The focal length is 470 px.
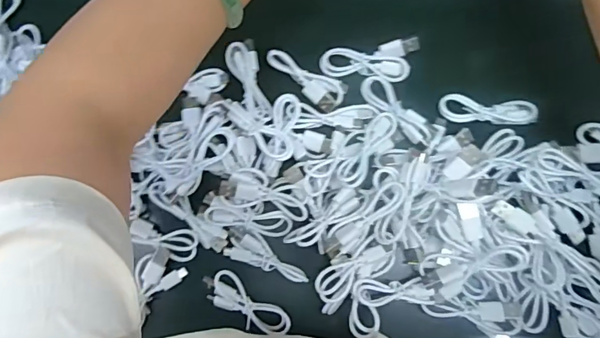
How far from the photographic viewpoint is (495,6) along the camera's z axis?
1.510 feet

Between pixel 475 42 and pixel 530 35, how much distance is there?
0.046 meters

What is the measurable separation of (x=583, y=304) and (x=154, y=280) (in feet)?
1.074

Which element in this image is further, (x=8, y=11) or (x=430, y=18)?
(x=430, y=18)

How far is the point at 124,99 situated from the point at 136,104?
0.038ft

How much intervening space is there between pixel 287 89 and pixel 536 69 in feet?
0.764

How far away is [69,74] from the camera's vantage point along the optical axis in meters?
0.228

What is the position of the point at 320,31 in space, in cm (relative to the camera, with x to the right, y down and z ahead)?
(2.0, -14.2, 49.4)

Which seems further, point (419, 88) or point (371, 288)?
point (419, 88)

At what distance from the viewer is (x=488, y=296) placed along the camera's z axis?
0.370 metres

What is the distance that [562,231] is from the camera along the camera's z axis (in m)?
0.371

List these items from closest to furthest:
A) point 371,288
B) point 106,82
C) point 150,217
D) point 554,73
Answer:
point 106,82, point 371,288, point 150,217, point 554,73

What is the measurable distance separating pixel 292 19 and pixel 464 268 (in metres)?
0.296

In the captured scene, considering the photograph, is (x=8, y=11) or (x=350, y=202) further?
(x=8, y=11)

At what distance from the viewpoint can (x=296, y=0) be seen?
48.3 centimetres

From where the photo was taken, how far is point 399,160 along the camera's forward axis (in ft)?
1.202

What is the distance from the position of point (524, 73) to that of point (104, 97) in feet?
1.260

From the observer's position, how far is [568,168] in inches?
14.74

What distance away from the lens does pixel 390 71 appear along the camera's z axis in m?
0.394

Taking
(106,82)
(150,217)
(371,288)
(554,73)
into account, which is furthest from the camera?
(554,73)

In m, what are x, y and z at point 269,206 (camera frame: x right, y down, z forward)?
(-0.026, 0.031, 0.383)

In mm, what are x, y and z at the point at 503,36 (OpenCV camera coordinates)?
(186, -122, 464)

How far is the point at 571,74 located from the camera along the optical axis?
439 millimetres
